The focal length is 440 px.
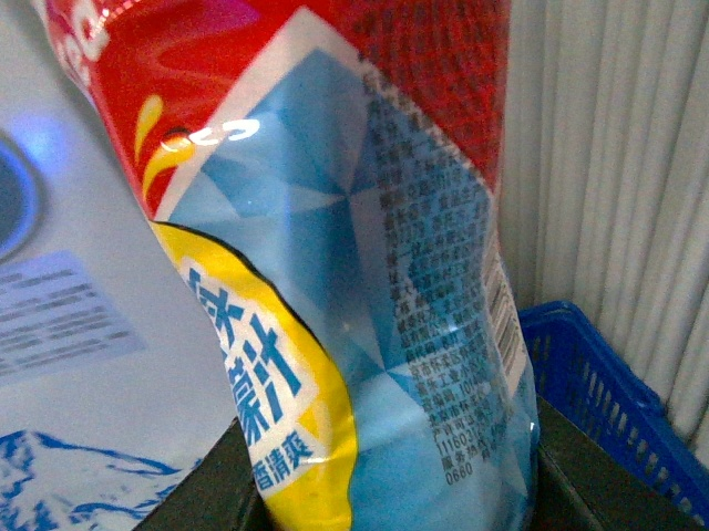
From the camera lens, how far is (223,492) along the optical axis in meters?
0.063

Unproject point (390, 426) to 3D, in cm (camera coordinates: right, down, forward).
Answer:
(0.5, 2.1, 6.1)

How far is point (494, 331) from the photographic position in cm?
7.0

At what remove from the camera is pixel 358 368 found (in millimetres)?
61

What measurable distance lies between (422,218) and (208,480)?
50 millimetres

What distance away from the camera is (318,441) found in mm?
60

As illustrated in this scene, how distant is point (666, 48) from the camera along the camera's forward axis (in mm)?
346

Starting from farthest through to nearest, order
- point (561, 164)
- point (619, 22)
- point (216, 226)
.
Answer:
1. point (561, 164)
2. point (619, 22)
3. point (216, 226)

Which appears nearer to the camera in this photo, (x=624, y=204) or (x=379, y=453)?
(x=379, y=453)

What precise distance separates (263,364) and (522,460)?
0.044m

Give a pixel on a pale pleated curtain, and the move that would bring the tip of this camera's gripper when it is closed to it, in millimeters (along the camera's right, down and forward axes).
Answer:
[622,145], offset (254, -146, 328)

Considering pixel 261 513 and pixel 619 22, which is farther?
pixel 619 22

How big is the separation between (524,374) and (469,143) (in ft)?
0.132

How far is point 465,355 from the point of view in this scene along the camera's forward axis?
0.065 m

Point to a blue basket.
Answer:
(598,377)

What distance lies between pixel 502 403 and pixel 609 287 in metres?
0.537

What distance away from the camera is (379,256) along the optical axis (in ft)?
0.198

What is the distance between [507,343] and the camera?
2.85 inches

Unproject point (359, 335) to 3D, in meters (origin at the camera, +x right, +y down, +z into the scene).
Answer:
(0.001, 0.009, 0.061)
